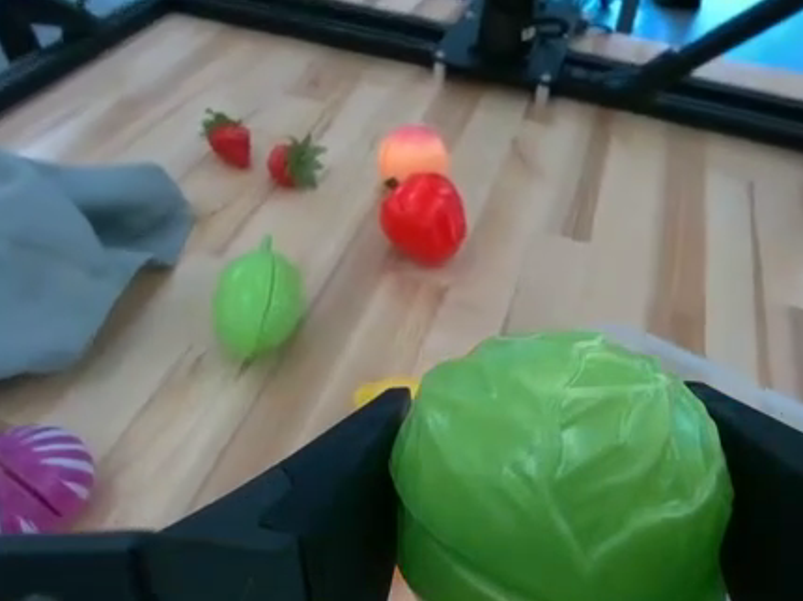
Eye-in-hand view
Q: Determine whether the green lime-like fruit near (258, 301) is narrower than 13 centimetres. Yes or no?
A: Yes
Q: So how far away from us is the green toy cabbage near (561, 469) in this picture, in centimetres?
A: Depth: 7.0 centimetres.
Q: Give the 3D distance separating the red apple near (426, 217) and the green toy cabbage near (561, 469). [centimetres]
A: Approximately 34.0 centimetres.
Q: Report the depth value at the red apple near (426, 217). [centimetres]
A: Depth: 39.7 centimetres.
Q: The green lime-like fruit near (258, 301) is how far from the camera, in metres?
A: Roughly 0.334 metres from the viewpoint.
